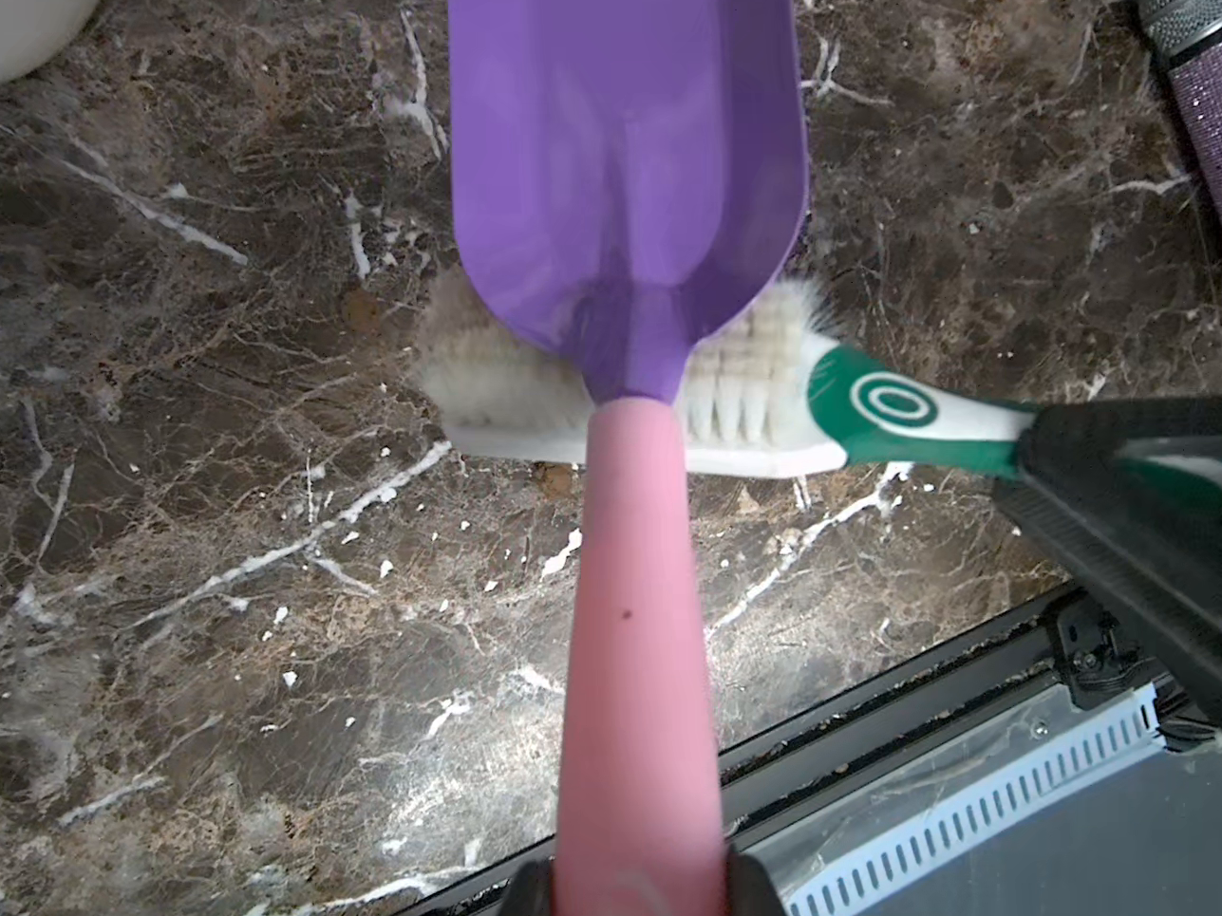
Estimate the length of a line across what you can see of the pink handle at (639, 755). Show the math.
True size: about 2.1 cm
Opposite edges: (562, 758), (716, 753)
Apparent size = sqrt((716 - 562)^2 + (758 - 753)^2) = 154 px
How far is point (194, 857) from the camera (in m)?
0.318
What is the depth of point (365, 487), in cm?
33.1
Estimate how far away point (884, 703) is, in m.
0.408
